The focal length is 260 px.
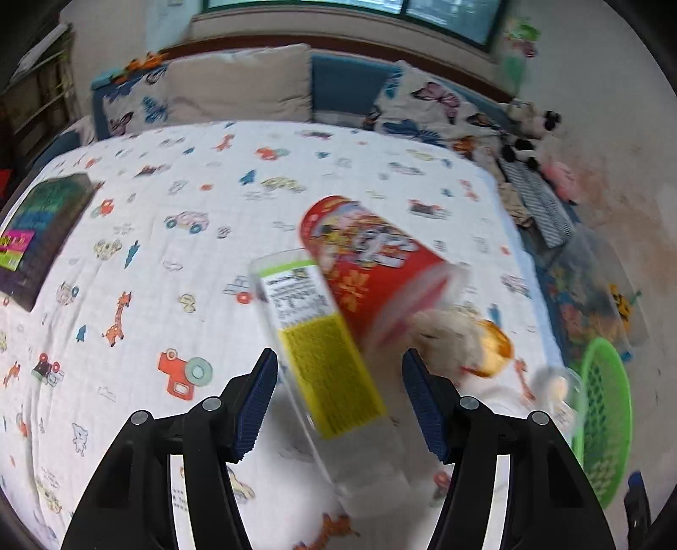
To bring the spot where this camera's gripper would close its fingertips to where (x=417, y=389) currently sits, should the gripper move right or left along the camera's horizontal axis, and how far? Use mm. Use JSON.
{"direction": "right", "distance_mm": 32}

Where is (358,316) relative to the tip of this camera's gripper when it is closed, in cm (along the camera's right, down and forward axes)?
(1.2, -1.9, 1.6)

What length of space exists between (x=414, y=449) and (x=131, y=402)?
0.691 ft

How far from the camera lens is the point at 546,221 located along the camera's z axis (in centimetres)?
72.3

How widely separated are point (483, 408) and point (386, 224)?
0.129 m

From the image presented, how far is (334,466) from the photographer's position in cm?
10.2

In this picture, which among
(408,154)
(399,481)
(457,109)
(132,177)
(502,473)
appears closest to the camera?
(399,481)

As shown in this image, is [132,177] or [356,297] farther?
[132,177]

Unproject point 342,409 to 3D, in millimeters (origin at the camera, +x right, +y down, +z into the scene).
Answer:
(2, 58, 115)

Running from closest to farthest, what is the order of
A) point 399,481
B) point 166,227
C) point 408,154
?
point 399,481 → point 166,227 → point 408,154

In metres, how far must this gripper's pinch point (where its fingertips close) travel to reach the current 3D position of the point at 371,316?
0.029

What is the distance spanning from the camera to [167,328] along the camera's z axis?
0.171 meters

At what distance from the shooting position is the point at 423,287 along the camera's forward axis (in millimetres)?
129

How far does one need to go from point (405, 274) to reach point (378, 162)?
0.858 feet

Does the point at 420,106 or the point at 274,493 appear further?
the point at 420,106

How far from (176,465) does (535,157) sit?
4.396 ft

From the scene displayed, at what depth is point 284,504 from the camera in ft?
0.401

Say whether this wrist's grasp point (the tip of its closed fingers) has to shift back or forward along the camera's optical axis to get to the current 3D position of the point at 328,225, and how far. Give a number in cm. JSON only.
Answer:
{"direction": "forward", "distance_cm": 4.6}

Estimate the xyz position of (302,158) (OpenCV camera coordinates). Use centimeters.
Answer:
(-4.7, -17.1, 31.1)

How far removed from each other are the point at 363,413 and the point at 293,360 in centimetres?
4.3

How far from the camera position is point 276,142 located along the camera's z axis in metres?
0.326

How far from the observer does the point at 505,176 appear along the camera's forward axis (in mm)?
908

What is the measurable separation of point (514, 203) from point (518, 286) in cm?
79.8

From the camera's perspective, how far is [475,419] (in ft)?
0.211

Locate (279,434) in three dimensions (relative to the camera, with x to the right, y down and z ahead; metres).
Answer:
(-0.038, 0.096, 0.148)

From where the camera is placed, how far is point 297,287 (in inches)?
5.70

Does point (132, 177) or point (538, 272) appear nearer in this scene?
point (132, 177)
